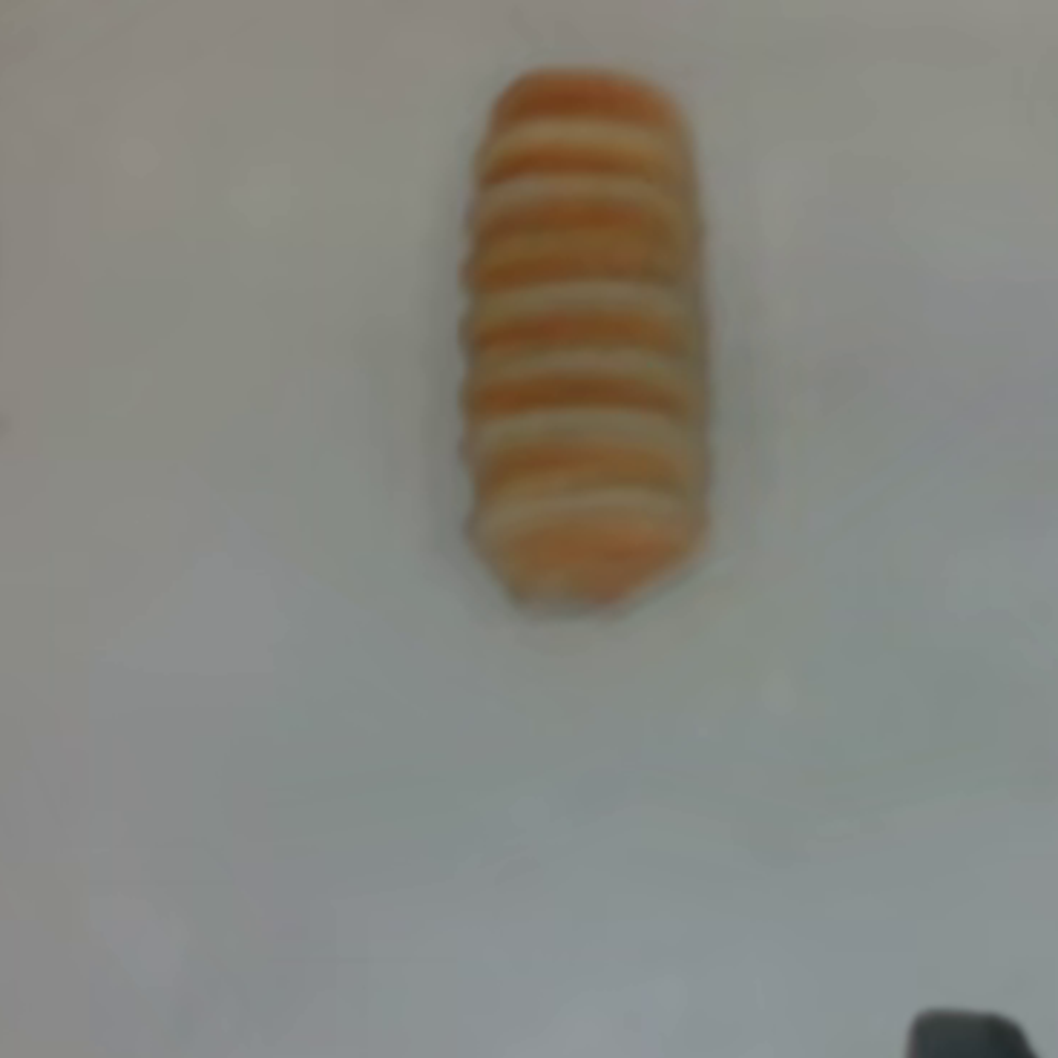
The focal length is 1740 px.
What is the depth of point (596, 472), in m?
0.429
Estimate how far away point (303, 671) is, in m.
0.459
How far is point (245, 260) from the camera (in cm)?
49.0
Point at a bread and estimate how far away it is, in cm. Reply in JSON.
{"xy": [587, 303], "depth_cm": 44.0}
